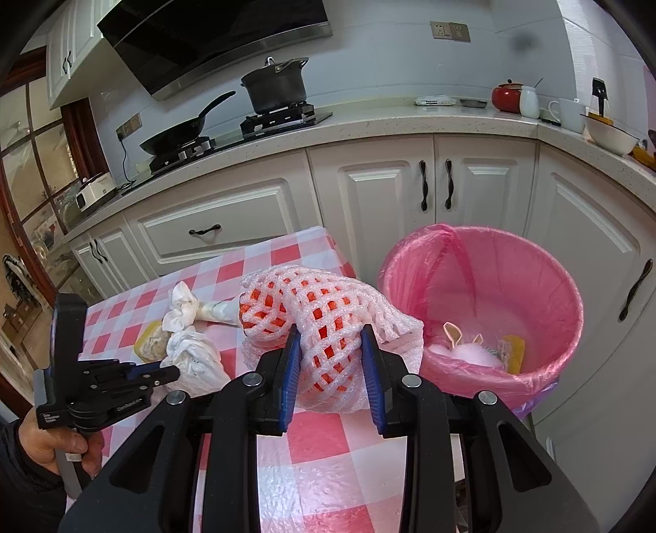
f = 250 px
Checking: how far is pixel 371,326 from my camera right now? around 112 mm
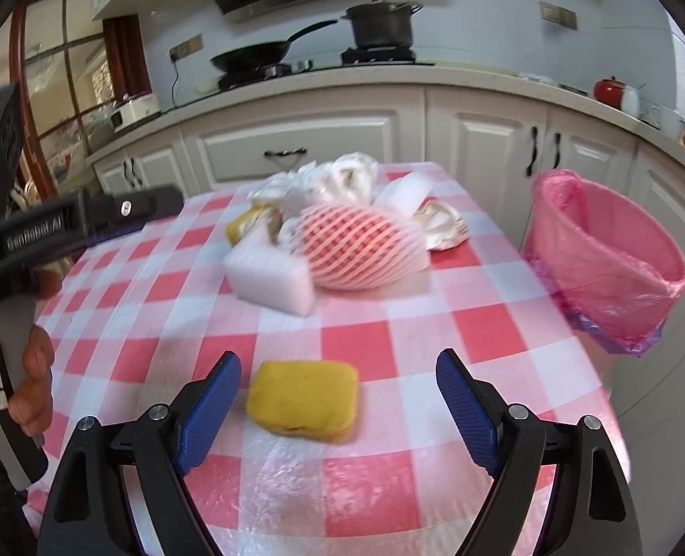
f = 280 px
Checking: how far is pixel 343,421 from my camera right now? around 149 mm
